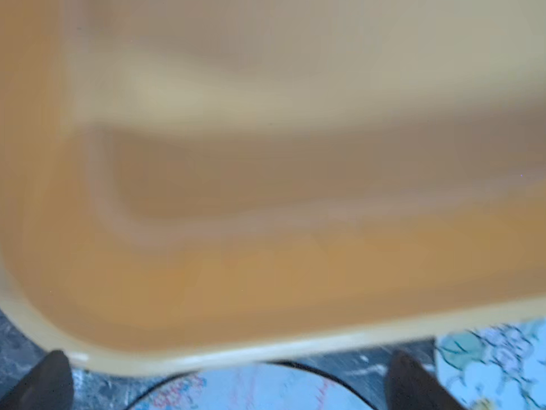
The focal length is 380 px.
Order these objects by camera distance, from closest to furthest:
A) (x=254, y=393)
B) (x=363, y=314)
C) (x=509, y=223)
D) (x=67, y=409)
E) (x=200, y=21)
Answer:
(x=67, y=409) < (x=363, y=314) < (x=200, y=21) < (x=509, y=223) < (x=254, y=393)

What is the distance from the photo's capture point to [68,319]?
0.379ft

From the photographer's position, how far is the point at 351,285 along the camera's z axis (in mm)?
148

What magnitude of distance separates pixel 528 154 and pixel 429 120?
0.054 meters

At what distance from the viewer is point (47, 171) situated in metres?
0.133

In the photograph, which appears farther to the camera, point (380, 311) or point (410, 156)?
point (410, 156)

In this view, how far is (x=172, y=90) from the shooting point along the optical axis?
165 millimetres

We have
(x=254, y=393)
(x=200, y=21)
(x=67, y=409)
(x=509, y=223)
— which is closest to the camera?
(x=67, y=409)

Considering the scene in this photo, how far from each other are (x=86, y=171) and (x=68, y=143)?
14mm

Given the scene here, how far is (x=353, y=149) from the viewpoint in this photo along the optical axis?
18.6 cm

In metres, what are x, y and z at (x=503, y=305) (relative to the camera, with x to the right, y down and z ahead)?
(0.072, 0.029, 0.134)

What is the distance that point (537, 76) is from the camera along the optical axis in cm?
19.5

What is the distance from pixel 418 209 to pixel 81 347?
15.6cm

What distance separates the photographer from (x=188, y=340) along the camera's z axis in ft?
0.406

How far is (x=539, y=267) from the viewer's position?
151 mm

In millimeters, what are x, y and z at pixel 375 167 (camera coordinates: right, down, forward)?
(48, -18, 190)

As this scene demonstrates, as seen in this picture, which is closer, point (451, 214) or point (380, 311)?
point (380, 311)

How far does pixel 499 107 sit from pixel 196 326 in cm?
17.2

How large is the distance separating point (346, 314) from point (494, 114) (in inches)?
5.05

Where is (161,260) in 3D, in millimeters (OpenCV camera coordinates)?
(-51, 23, 168)

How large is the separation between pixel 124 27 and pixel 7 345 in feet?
0.511

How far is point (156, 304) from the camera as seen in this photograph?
13.9 centimetres

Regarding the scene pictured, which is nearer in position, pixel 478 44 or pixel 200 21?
pixel 200 21
